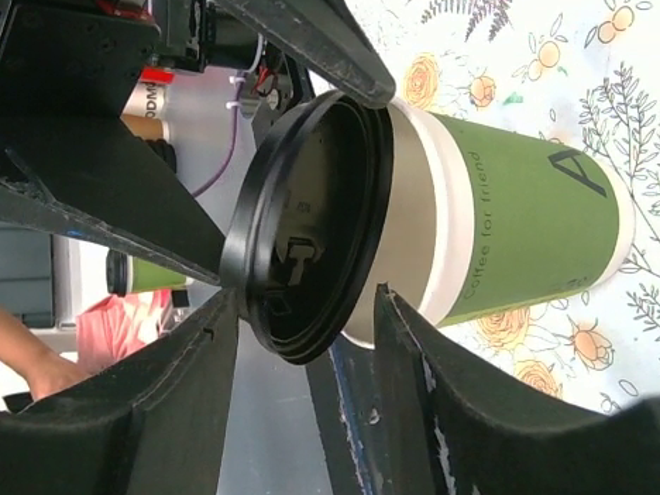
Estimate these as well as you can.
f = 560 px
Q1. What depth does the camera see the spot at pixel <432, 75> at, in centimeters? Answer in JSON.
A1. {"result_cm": 33.1}

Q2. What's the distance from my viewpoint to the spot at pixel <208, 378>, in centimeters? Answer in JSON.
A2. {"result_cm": 10.6}

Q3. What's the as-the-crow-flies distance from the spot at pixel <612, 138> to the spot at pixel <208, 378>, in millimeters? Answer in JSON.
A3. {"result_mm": 200}

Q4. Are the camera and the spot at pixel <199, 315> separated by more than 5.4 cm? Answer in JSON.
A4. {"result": true}

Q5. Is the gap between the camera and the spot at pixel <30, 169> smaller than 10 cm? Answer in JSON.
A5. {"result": false}

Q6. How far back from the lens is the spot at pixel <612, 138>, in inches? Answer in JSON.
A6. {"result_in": 9.1}

